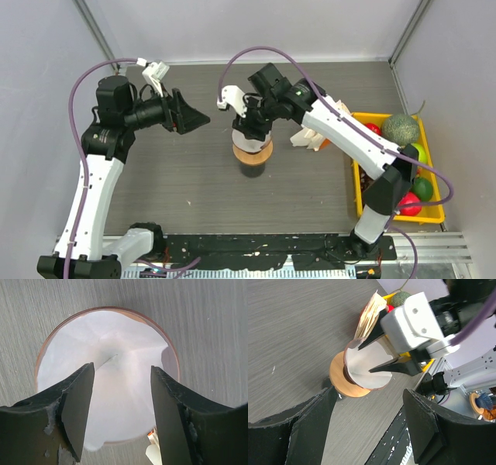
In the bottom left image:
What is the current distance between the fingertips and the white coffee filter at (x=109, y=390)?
approx 5.2 centimeters
